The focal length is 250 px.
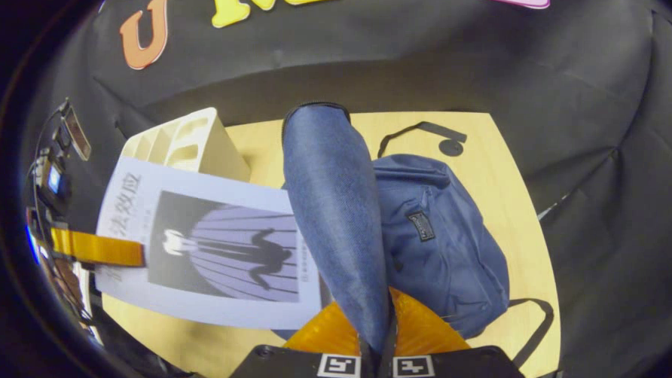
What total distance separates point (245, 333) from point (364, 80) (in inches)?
24.60

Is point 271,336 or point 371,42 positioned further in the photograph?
point 371,42

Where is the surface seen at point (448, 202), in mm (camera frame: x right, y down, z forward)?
(176, 23, 361)

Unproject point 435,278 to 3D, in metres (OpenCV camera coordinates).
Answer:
(0.131, 0.136, 0.295)

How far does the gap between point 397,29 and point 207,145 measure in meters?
0.430

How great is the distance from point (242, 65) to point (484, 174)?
24.62 inches

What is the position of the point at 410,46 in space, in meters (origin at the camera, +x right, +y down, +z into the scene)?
(0.137, -0.334, 0.412)

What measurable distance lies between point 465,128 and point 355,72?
305mm

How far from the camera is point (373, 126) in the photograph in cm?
58.8

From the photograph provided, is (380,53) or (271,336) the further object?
(380,53)

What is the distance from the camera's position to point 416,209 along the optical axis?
36.7 cm

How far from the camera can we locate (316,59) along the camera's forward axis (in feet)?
1.566

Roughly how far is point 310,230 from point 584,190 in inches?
37.99

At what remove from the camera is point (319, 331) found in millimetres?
92

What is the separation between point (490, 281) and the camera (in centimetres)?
26.7

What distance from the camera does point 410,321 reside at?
95 mm

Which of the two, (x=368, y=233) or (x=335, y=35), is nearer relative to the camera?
(x=368, y=233)

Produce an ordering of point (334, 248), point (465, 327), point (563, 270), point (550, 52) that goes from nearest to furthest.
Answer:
point (334, 248)
point (465, 327)
point (550, 52)
point (563, 270)

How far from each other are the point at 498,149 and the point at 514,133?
149mm

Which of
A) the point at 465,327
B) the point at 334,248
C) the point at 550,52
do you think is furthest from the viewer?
the point at 550,52

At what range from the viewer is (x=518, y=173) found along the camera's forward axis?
1.403 feet

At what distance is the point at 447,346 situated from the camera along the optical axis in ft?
0.230

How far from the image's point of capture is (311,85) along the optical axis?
0.546m
